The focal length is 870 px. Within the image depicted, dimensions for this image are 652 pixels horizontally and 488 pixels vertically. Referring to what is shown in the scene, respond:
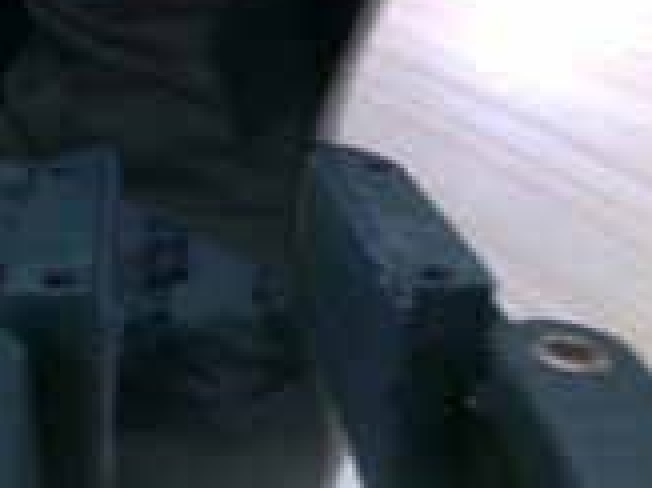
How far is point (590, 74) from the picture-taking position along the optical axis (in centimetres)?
31.7

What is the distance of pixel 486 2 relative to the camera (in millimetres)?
349

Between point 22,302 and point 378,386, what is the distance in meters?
0.033

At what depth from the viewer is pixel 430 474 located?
8.4 cm

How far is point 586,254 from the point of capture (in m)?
0.266

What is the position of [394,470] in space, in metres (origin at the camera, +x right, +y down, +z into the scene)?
(0.006, 0.020, 0.083)

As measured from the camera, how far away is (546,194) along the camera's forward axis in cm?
28.1

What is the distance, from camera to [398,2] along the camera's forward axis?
1.159 ft

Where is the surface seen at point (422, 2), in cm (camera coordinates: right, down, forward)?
(3.7, -9.6, 35.2)

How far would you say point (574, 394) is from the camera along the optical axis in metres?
0.071

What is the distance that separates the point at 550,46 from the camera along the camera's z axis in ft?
1.076

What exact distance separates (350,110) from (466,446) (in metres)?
0.238

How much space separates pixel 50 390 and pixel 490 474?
0.037 metres

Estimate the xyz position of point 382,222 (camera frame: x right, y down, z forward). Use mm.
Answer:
(5, -2, 88)

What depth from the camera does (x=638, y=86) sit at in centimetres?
31.1
